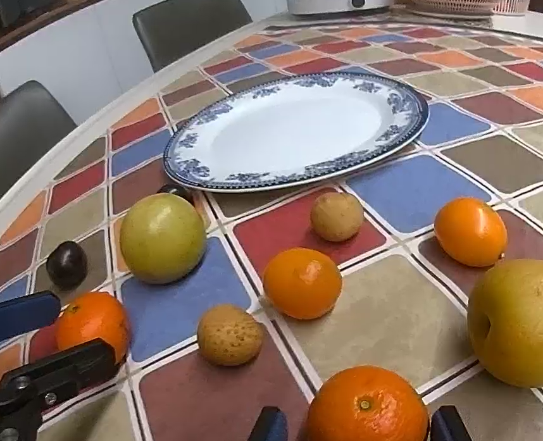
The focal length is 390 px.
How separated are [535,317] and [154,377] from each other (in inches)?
6.30

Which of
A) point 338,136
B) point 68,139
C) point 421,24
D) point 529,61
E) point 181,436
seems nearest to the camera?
point 181,436

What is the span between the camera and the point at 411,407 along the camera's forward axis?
0.099 m

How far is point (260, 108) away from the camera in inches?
14.75

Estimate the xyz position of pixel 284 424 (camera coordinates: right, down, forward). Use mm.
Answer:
(2, 63, 110)

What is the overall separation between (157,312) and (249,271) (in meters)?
0.054

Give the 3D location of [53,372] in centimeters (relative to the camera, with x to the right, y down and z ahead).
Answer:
(-8.7, 5.1, 12.5)

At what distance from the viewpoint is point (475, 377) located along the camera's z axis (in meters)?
0.127

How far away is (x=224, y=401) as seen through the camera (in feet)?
0.486

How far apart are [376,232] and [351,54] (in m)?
0.382

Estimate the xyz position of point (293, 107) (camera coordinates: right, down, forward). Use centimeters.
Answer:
(1.6, -10.6, 35.8)

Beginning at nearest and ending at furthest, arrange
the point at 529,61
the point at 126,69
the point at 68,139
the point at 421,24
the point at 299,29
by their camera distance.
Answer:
the point at 529,61, the point at 68,139, the point at 421,24, the point at 299,29, the point at 126,69

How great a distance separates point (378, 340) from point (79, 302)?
0.142m

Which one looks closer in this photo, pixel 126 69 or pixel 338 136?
pixel 338 136

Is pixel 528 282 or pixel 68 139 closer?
pixel 528 282

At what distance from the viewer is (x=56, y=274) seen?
22.9 centimetres

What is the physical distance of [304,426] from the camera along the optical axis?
5.16 inches

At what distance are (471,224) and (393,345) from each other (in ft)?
0.217

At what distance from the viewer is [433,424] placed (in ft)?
0.312

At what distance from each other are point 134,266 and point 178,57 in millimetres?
859

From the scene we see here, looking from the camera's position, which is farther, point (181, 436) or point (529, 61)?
point (529, 61)

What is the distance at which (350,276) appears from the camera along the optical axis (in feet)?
0.605

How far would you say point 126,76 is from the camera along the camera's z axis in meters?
1.198
